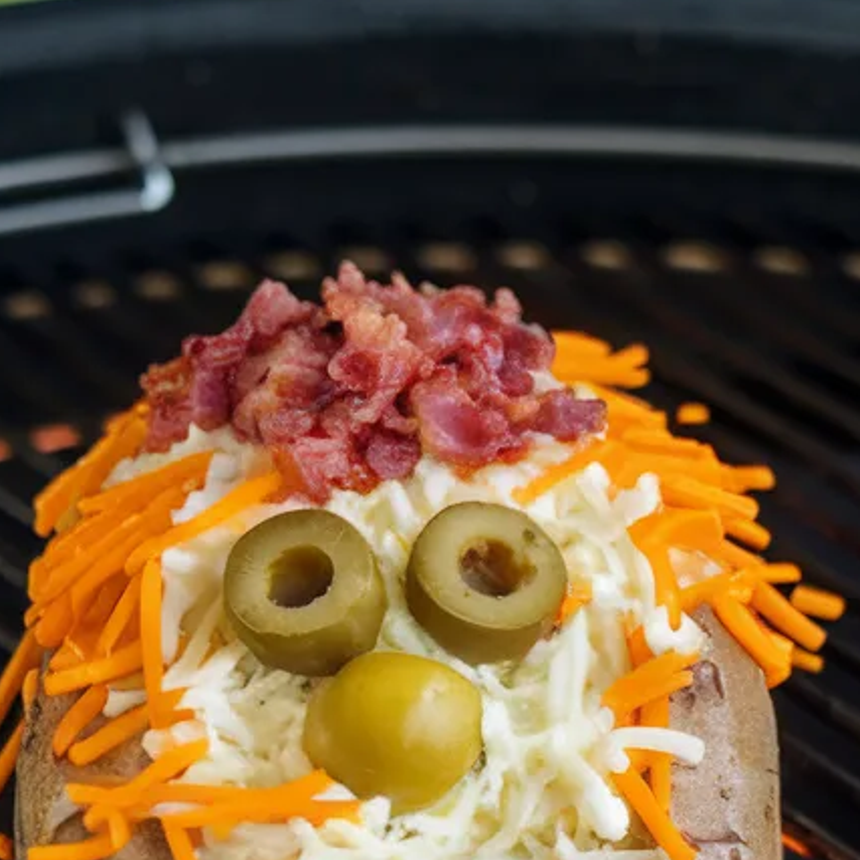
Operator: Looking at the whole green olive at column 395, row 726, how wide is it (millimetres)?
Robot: 22 millimetres or so.
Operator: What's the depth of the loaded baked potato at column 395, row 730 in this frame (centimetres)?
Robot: Depth: 41.3 centimetres.
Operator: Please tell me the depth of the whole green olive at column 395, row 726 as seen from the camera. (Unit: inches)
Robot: About 16.3 inches.
